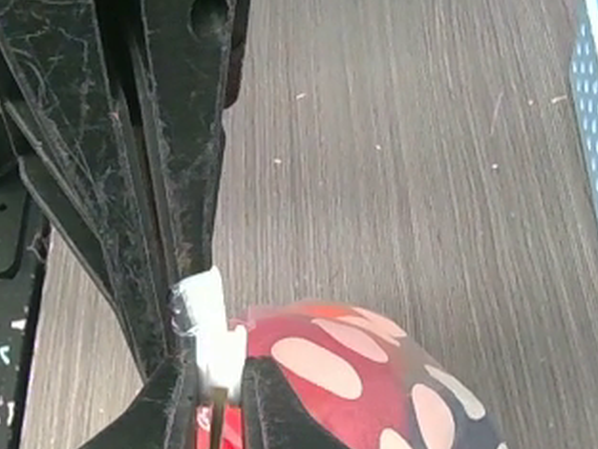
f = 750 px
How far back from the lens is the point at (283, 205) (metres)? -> 0.481 m, roughly.
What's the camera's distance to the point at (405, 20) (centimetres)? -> 55.4 cm from the camera.
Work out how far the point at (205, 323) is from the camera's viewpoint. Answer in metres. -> About 0.146 m from the camera.
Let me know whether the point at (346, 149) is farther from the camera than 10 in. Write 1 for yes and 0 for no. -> 1
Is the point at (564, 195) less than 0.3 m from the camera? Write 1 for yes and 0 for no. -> 0
